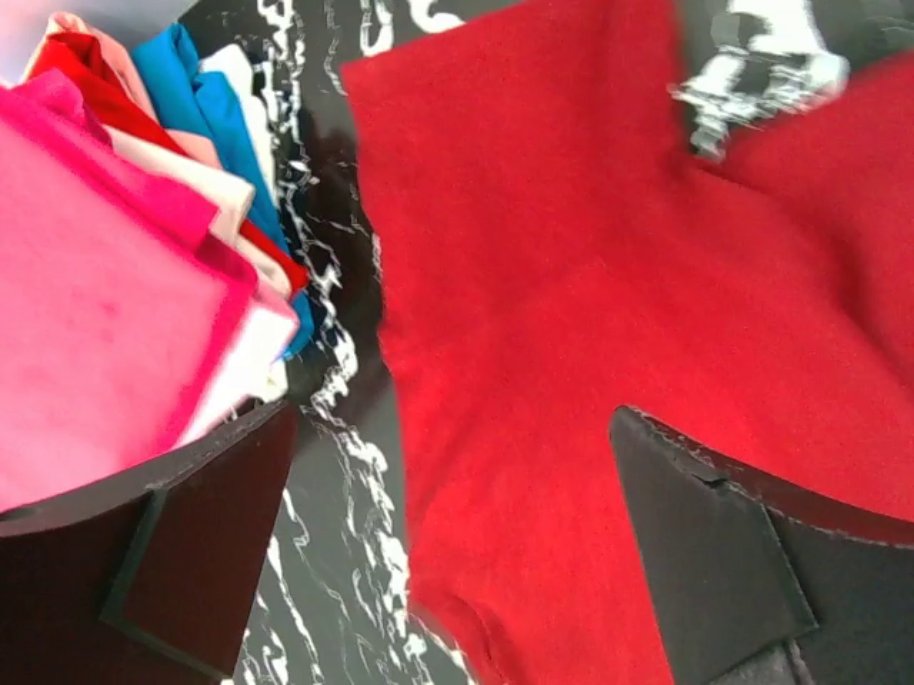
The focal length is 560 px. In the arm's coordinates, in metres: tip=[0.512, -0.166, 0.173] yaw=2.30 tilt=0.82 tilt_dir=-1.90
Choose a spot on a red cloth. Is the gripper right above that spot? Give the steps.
Red cloth: pixel (579, 270)
Spot straight below the gripper: (596, 340)
Gap right in the picture: about -0.011 m
Gap up in the picture: about 0.035 m
Picture right, in the arm's axes = (cos(yaw), sin(yaw)) = (cos(2.30), sin(2.30)) = (-0.666, 0.746)
Picture up, in the arm's axes = (-sin(yaw), cos(yaw)) = (-0.746, -0.666)
Move = gap right * picture right + gap up * picture up = -0.011 * (-0.666, 0.746) + 0.035 * (-0.746, -0.666) = (-0.019, -0.032) m
Target = tip + move = (0.512, -0.166) + (-0.019, -0.032) = (0.493, -0.198) m
Length of the move = sqrt((-0.019)^2 + (-0.032)^2) = 0.037 m
Lined up (within 0.02 m)? 0.037 >= 0.02, so no
